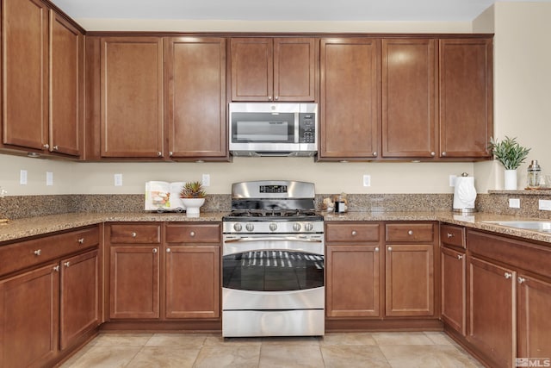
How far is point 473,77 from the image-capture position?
2.99 metres

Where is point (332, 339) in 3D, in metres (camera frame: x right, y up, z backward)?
(0.44, -1.20, -2.69)

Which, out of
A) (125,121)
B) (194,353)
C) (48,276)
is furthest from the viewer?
(125,121)

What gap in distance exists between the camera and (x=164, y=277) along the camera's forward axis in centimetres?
270

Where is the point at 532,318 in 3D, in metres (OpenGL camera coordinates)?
(1.33, -0.69, -1.79)

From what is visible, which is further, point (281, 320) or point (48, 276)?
point (281, 320)

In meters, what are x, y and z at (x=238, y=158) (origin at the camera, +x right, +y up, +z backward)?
(-0.36, 0.25, -3.30)

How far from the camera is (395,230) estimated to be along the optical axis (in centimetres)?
275

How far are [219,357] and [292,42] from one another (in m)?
2.52

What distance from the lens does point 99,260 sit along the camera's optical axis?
8.73 feet

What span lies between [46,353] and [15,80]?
166 centimetres

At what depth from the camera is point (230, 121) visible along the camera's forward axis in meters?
2.92

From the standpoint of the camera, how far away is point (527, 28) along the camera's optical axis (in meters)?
2.99

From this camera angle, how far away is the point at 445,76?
2.98 metres

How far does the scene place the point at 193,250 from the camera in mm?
2699

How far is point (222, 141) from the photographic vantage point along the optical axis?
2945 mm

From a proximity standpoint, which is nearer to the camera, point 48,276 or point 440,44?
point 48,276

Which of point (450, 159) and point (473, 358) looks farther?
point (450, 159)

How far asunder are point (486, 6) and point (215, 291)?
337 centimetres

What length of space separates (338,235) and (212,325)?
125cm

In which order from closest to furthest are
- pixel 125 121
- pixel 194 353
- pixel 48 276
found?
pixel 48 276
pixel 194 353
pixel 125 121

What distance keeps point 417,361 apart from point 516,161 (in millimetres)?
1787

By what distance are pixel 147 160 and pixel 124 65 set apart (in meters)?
0.82
